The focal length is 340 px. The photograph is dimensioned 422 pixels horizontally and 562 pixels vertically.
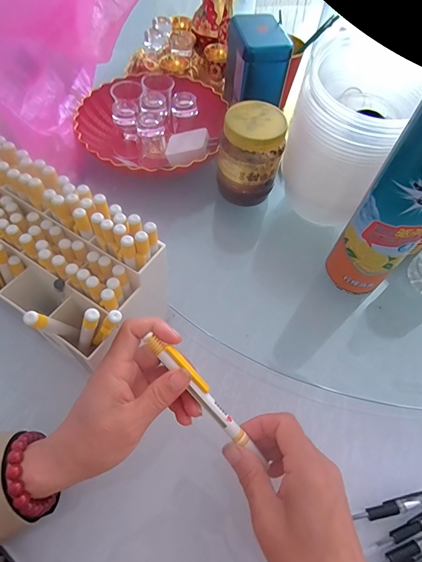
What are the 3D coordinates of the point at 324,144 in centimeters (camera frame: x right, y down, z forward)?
(11.6, -14.0, 35.5)

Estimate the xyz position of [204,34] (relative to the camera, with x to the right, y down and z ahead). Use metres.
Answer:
(-0.011, -0.409, 0.571)

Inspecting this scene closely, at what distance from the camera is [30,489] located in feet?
0.782

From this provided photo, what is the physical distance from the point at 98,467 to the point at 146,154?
401mm

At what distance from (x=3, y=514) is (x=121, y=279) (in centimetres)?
18.7

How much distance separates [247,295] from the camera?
1.787 ft

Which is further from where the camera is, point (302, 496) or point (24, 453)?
point (24, 453)

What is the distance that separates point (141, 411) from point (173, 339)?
55 millimetres

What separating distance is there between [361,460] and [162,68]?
59.3cm

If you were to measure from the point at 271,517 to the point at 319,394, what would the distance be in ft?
0.520

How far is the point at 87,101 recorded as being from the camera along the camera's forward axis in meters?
0.484

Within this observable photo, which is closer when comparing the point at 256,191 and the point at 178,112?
the point at 256,191

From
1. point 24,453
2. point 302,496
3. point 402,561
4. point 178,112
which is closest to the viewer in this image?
point 302,496

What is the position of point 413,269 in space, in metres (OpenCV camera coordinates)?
(0.237, -0.014, 0.404)

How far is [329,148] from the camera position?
355mm

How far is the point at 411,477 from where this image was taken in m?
0.324

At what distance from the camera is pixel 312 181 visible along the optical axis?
397 millimetres

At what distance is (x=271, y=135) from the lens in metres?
0.366

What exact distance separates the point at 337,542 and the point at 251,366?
7.02 inches

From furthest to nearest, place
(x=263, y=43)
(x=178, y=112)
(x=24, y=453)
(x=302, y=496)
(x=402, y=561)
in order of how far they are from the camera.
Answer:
(x=178, y=112)
(x=263, y=43)
(x=402, y=561)
(x=24, y=453)
(x=302, y=496)

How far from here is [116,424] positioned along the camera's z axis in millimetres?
237

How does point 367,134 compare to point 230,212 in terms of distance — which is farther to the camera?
point 230,212

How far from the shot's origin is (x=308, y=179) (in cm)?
39.9
